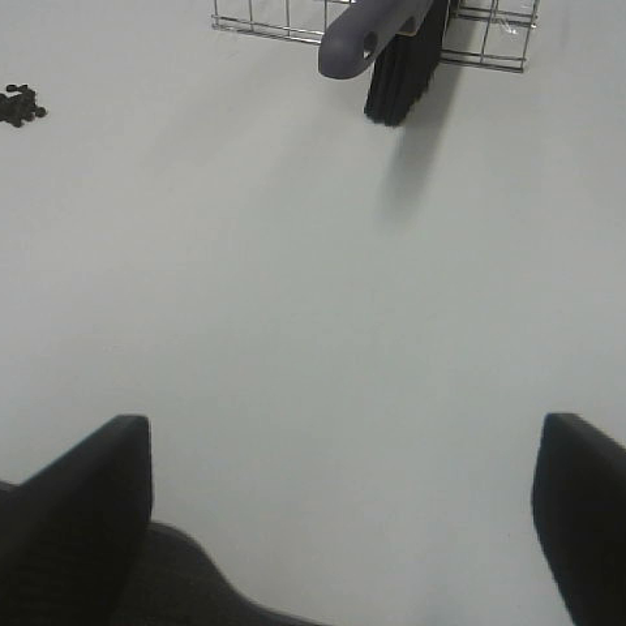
Under 420 millimetres from my fingertips to the brush handle at x=356, y=38?
Yes.

